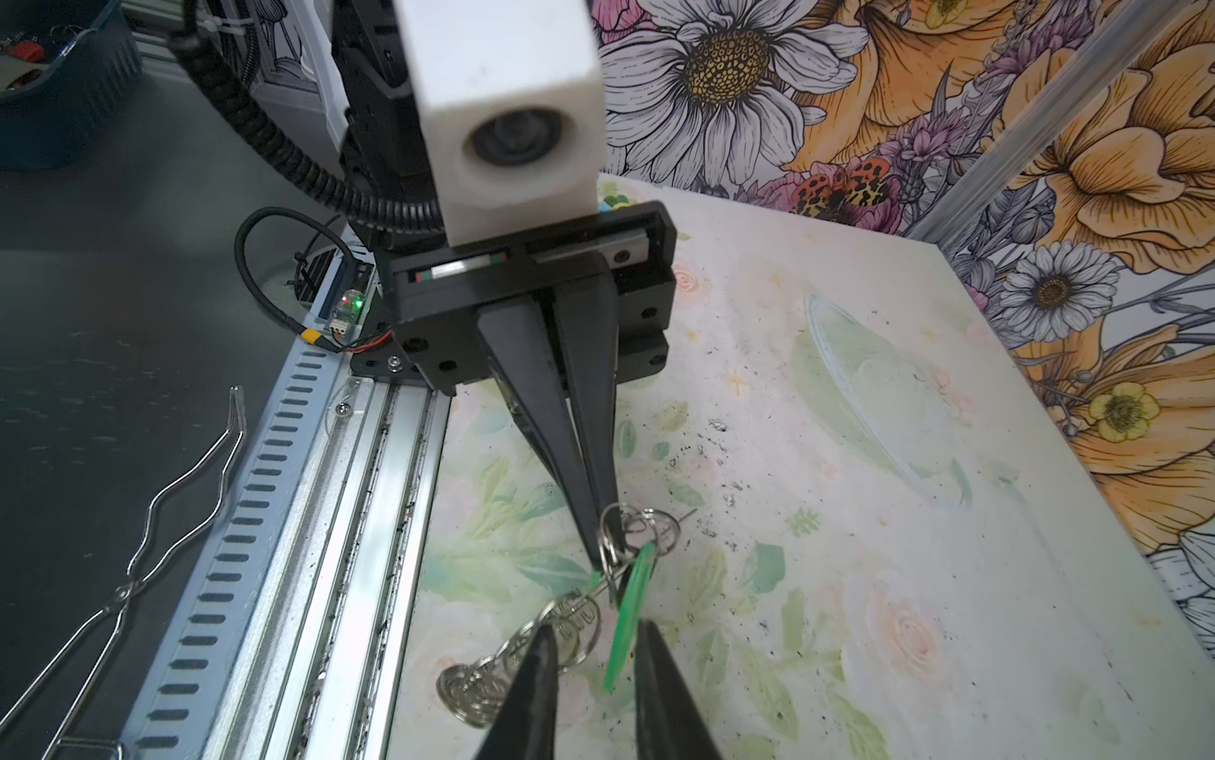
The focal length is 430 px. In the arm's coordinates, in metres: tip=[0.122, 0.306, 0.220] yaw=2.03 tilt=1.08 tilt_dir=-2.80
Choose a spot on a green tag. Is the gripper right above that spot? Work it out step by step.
Green tag: pixel (643, 565)
Spot straight below the gripper: (527, 686)
Error right in the picture ≈ 0.015 m
Error up in the picture ≈ 0.018 m
Picture right, in the arm's axes = (cos(yaw), sin(yaw)) = (cos(2.03), sin(2.03)) = (-0.443, 0.896)
Picture up, in the arm's axes = (-sin(yaw), cos(yaw)) = (-0.896, -0.443)
Move = error right · picture right + error up · picture up = 0.015 · (-0.443, 0.896) + 0.018 · (-0.896, -0.443) = (-0.023, 0.005) m
New position = tip + move = (0.122, 0.306) + (-0.023, 0.005) = (0.099, 0.311) m
Distance to move = √((-0.023)² + 0.005²) = 0.024 m
Lined up (within 0.02 m)? 0.024 ≥ 0.02, so no
